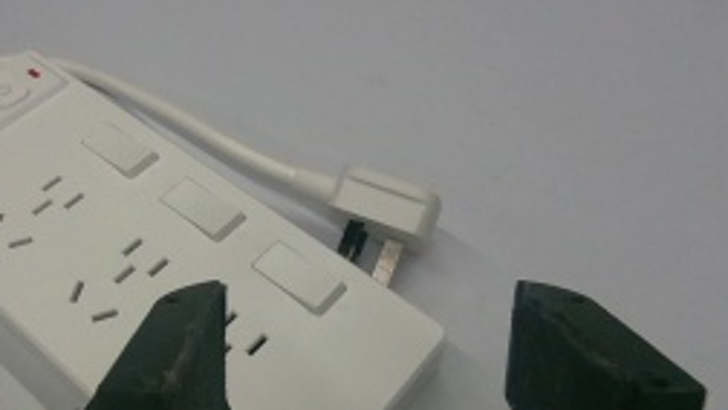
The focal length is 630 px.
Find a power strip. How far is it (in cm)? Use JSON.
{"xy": [67, 209], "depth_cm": 21.5}
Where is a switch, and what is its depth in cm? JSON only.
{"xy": [313, 287], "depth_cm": 19.6}
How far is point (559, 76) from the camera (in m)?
0.290
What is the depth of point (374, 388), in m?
0.181
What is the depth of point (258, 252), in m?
0.205
